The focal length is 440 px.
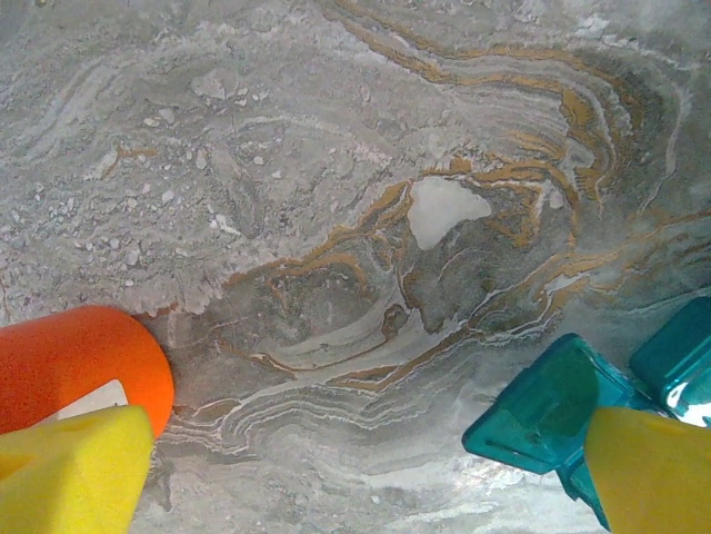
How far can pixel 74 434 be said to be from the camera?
0.074 metres

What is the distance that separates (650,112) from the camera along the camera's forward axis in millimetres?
106

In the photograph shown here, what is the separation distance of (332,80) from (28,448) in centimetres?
10.5

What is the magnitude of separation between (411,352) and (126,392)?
0.080 meters

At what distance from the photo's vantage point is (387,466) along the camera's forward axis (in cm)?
13.1

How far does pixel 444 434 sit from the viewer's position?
0.415ft

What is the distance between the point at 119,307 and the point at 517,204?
0.127 m

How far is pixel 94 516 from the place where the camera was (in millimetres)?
76

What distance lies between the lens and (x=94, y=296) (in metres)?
0.143

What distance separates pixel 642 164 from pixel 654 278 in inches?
1.15

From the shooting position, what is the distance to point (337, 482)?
13.5cm

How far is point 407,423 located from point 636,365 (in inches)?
2.49

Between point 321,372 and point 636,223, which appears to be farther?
point 321,372

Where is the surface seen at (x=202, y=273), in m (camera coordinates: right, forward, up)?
(-0.049, 0.134, -0.002)

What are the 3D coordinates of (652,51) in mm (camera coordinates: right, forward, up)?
(71, 104, 52)

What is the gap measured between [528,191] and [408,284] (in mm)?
40

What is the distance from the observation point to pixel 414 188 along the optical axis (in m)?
0.119

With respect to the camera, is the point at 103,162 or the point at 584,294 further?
the point at 103,162

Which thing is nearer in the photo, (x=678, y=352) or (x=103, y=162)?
(x=678, y=352)

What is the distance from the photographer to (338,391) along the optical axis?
13.1 centimetres

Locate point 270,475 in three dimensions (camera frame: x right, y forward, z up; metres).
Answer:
(-0.029, 0.139, -0.067)
